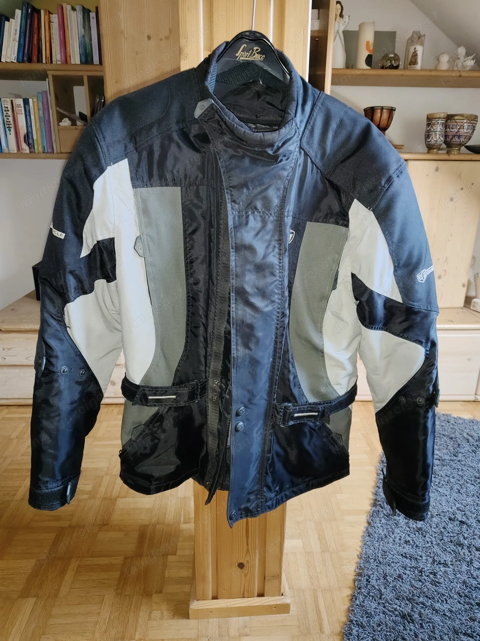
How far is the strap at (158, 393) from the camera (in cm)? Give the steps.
Opposite edges: (121, 390), (205, 393)
Actual span ≈ 15.4 cm
Span in pixels = √((205 − 121)² + (393 − 390)²) = 84 px
Focal length ≈ 440 px
Depth = focal length × actual span / span in pixels = 440 × 15.4 / 84 = 80.7 cm
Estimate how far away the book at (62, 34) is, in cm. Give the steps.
Opposite edges: (60, 4), (63, 64)
Actual span ≈ 26.2 cm
Span in pixels = √((63 − 60)² + (64 − 4)²) = 60 px
Depth = focal length × actual span / span in pixels = 440 × 26.2 / 60 = 192.1 cm
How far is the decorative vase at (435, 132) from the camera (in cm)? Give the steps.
Opposite edges: (437, 112), (432, 153)
Actual span ≈ 20.3 cm
Span in pixels = √((437 − 432)² + (153 − 112)²) = 41 px
Depth = focal length × actual span / span in pixels = 440 × 20.3 / 41 = 217.9 cm
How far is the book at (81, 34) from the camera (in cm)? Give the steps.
Opposite edges: (79, 5), (83, 64)
Actual span ≈ 26.0 cm
Span in pixels = √((83 − 79)² + (64 − 5)²) = 59 px
Depth = focal length × actual span / span in pixels = 440 × 26.0 / 59 = 193.9 cm
